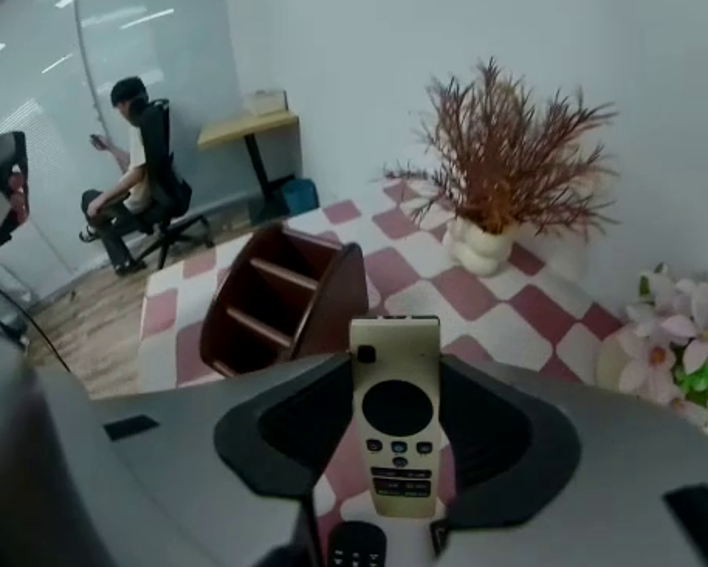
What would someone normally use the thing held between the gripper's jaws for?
Controlling a TV or similar device
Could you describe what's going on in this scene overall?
A gripper is holding a light-coloured remote control above a table with a pink and white checked covering. On the table are a dark brown compartmented organiser, a white vase of reddish-brown dried branches and some pink flowers. In the background, a person sits on an office chair near a glass wall.
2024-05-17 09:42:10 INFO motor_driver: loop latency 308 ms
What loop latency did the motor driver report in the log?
308 ms
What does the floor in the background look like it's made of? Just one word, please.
Wood
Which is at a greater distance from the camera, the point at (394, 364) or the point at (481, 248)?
point at (481, 248)
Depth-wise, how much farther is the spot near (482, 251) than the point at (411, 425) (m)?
0.168
